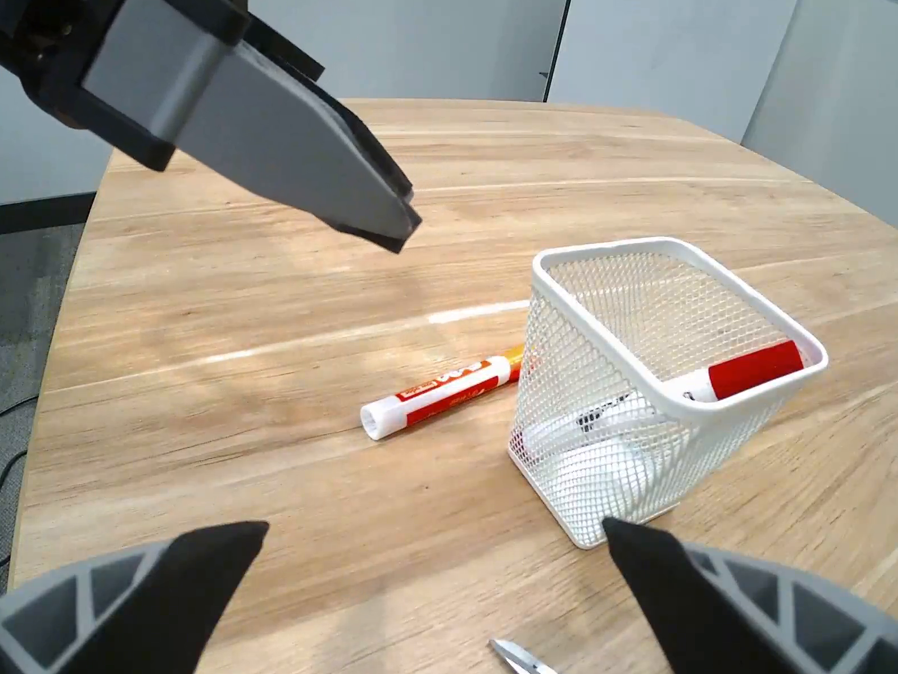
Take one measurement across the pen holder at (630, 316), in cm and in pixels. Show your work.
True size ~ 13.3 cm
Edge pixels: (516, 463), (727, 269)
Size in the image = sqrt((727 - 516)**2 + (463 - 269)**2) = 287 px
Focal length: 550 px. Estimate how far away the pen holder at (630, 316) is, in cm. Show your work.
Depth = focal length * true size / size in the image = 550 * 13.3 / 287 = 25.5 cm
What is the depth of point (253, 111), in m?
0.121
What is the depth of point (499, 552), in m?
0.246
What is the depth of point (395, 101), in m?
0.751
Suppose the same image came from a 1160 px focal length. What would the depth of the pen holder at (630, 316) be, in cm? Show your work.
Depth = focal length * true size / size in the image = 1160 * 13.3 / 287 = 53.8 cm
